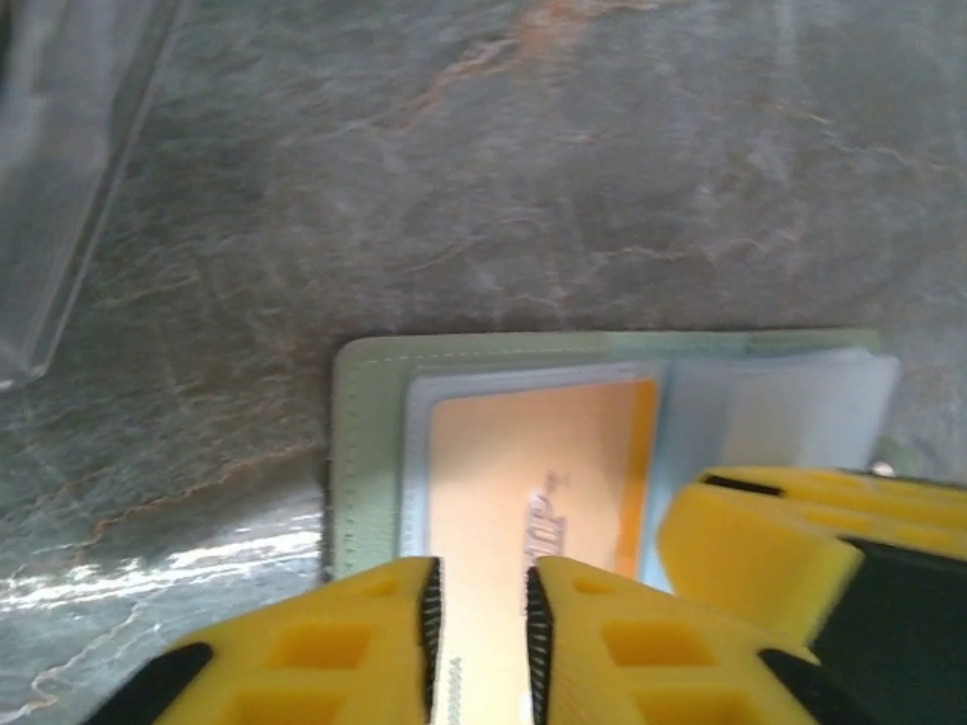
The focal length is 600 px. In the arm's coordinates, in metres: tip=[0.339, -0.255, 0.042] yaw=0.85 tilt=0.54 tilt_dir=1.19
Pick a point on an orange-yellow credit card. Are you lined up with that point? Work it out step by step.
Orange-yellow credit card: pixel (514, 455)
Spot straight below the gripper: (429, 522)
Offset right in the image ≈ 0.019 m
Offset up in the image ≈ 0.010 m
Image right, in the arm's axes = (cos(yaw), sin(yaw)) = (cos(0.85), sin(0.85)) = (0.660, 0.751)
Image up, in the arm's axes = (-sin(yaw), cos(yaw)) = (-0.751, 0.660)
Move = offset right × image right + offset up × image up = 0.019 × (0.660, 0.751) + 0.010 × (-0.751, 0.660) = (0.005, 0.021) m
Goal = tip + move = (0.339, -0.255) + (0.005, 0.021) = (0.344, -0.234) m
Distance to move = √(0.005² + 0.021²) = 0.022 m
Lined up (within 0.02 m)? 0.022 ≥ 0.02, so no
